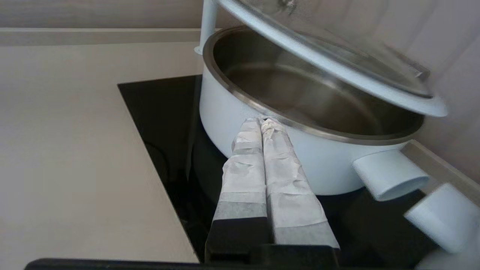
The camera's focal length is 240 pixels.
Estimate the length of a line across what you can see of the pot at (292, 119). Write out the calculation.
Actual size ≈ 25.5 cm
Edges: (203, 75), (401, 174)
Size in pixels = √((401 - 203)² + (174 - 75)²) = 221 px
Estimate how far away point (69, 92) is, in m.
0.376
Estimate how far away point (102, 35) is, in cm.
50.8
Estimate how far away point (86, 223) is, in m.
0.228
